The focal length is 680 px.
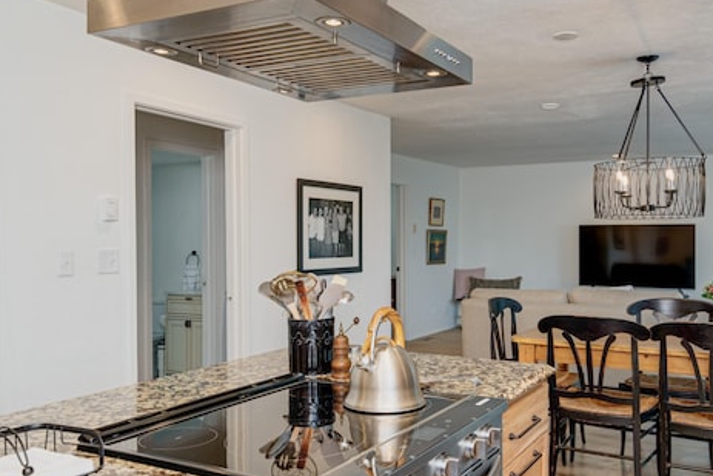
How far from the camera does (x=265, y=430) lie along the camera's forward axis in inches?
60.0

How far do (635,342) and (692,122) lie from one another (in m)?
3.64

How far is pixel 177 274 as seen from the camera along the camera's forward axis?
6079mm

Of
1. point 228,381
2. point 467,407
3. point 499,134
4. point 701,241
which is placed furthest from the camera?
point 701,241

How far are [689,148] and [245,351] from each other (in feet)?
20.2

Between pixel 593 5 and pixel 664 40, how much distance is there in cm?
77

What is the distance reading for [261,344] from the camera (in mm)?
4314

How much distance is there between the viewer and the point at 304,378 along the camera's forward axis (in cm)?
209

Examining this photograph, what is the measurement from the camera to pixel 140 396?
1.86 m

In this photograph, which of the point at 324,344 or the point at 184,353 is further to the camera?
the point at 184,353

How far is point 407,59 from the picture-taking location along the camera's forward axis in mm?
1686

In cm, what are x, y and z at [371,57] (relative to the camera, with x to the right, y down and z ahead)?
(4, -44, 168)

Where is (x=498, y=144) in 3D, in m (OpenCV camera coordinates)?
(1.59, -1.05, 7.52)

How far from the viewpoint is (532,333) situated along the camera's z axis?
405 cm

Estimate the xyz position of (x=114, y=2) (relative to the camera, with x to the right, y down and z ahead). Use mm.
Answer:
(-515, -502, 1486)

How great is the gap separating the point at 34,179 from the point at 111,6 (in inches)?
72.4

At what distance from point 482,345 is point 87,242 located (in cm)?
358

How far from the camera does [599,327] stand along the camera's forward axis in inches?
126

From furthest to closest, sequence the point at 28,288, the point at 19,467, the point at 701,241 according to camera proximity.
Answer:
the point at 701,241
the point at 28,288
the point at 19,467

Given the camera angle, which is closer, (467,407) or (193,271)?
(467,407)

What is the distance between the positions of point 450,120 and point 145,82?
3111 millimetres

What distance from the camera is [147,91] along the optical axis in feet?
11.8

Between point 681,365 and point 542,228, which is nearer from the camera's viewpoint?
point 681,365
